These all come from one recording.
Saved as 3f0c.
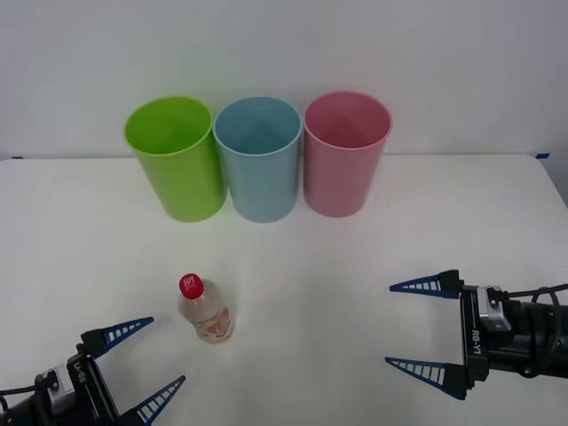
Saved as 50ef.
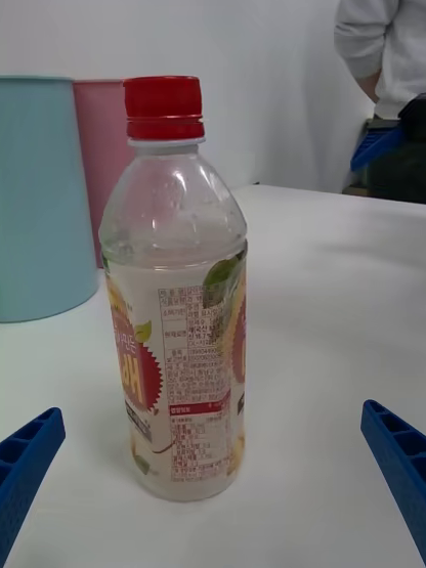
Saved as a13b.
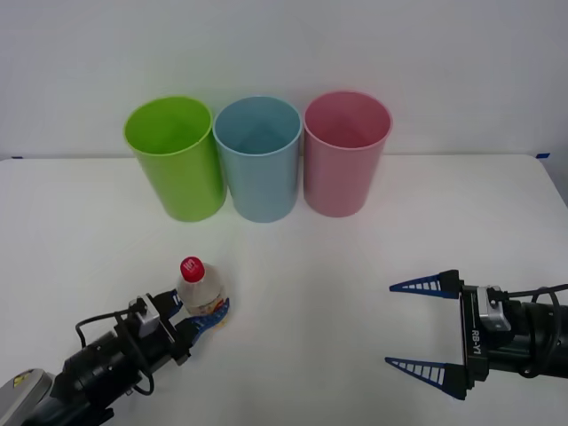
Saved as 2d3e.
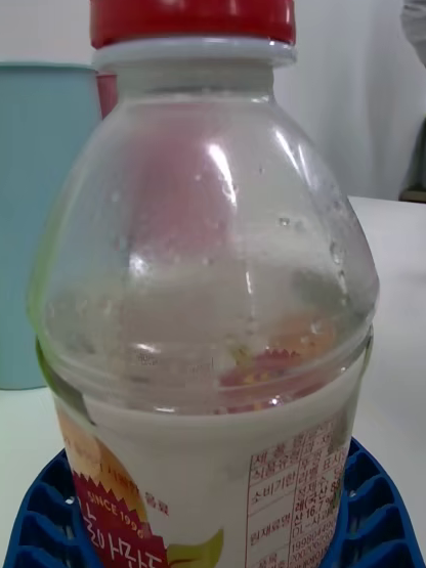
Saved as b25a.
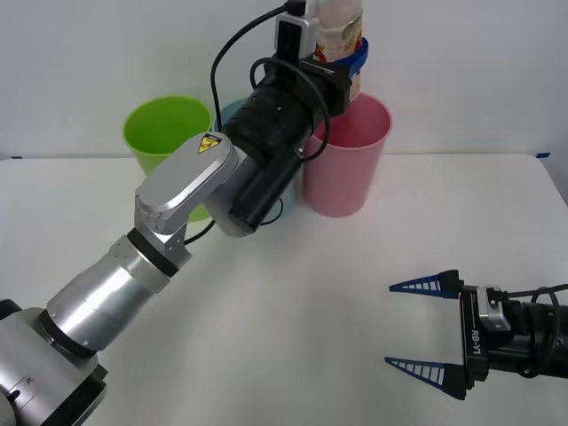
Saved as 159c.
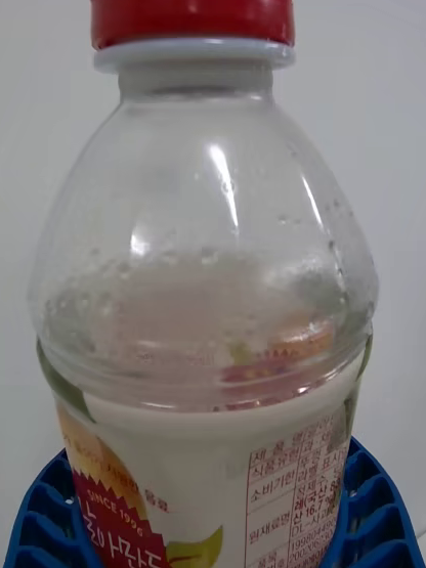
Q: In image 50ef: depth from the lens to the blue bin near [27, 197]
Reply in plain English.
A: 37.1 centimetres.
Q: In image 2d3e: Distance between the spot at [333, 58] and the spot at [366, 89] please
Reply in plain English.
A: About 19.0 centimetres.
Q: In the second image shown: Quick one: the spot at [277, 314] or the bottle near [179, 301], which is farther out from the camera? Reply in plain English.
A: Probably the spot at [277, 314].
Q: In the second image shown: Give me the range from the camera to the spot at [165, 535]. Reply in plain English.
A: 20.1 centimetres, roughly.
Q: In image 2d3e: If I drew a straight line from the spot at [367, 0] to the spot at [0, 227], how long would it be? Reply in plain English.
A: It's about 100.2 centimetres.
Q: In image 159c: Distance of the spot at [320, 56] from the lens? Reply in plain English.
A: Looks like 32.5 centimetres.
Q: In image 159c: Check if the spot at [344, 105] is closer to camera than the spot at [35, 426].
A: No
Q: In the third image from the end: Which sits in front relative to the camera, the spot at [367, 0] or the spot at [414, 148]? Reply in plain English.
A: The spot at [367, 0] is the nearer one.
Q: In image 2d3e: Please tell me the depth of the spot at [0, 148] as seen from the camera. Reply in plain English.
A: I'd say 24.6 centimetres.
